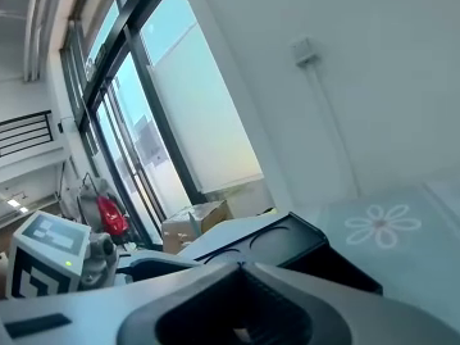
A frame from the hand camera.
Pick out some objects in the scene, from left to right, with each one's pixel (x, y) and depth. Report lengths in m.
red bag: [114, 223], 2.199 m
cardboard box: [181, 228], 1.189 m
black plastic tray: [291, 243], 0.306 m

